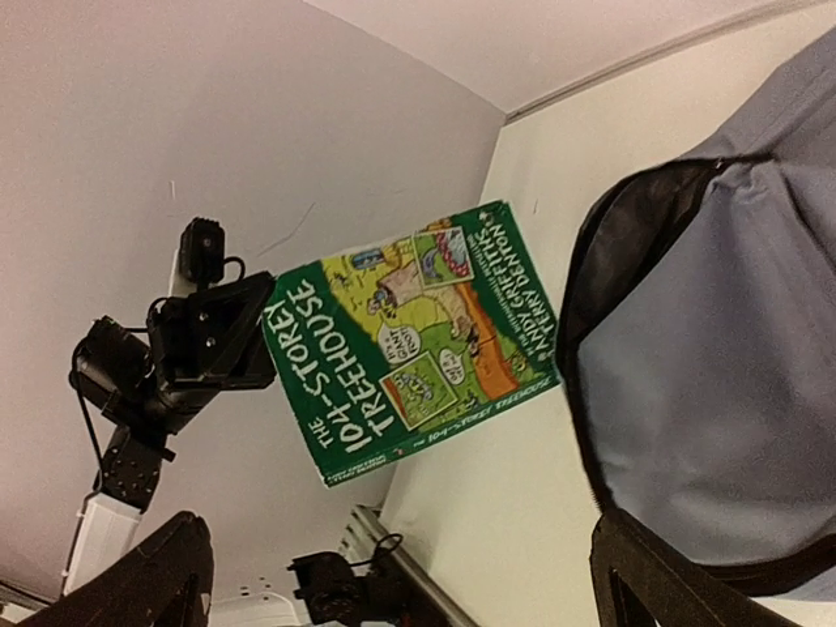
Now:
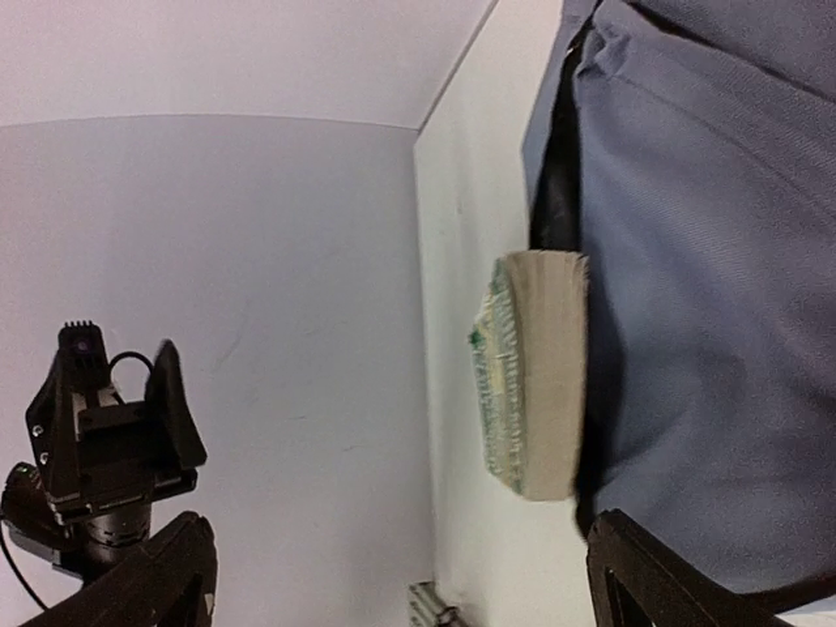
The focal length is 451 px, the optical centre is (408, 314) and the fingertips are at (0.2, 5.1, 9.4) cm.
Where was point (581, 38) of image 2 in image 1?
[729, 162]
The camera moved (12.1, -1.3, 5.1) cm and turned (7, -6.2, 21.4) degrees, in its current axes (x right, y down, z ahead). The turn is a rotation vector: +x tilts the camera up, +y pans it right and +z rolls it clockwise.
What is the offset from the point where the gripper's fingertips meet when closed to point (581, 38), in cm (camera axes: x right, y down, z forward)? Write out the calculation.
Same point in image 1: (729, 162)
Lens distortion: too large to triangulate
Depth by eye ≈ 20.8 cm
Right of the camera ≈ 9.7 cm
Down from the camera ≈ -15.5 cm
Offset = (right, down, depth) − fingertips = (9.7, -15.5, 20.8) − (0.2, 5.1, 9.4) = (9.5, -20.6, 11.4) cm
Between the fingers? no
